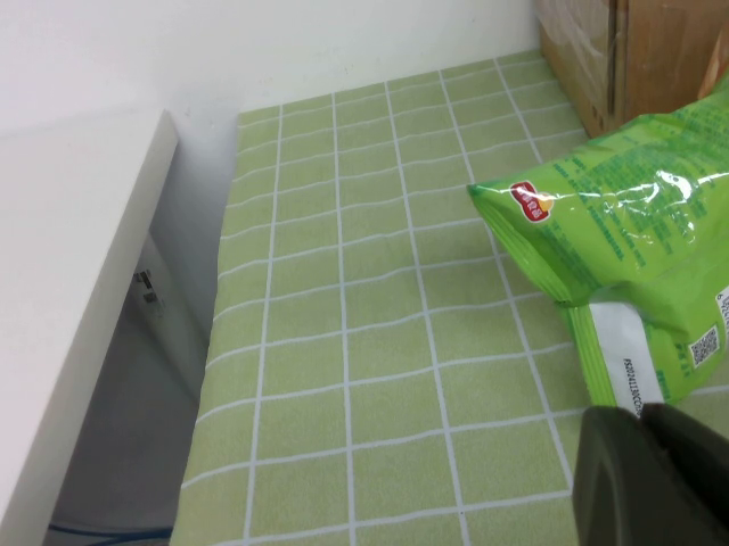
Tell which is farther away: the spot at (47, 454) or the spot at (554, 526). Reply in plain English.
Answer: The spot at (47, 454) is more distant.
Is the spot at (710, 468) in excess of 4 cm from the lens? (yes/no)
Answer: yes
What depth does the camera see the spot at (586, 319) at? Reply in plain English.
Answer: It's roughly 28.5 cm from the lens.
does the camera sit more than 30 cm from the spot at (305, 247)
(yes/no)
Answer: yes
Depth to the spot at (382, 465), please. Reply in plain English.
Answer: The spot at (382, 465) sits about 32.1 cm away.
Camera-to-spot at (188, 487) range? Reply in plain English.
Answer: Roughly 33.6 cm from the viewpoint.
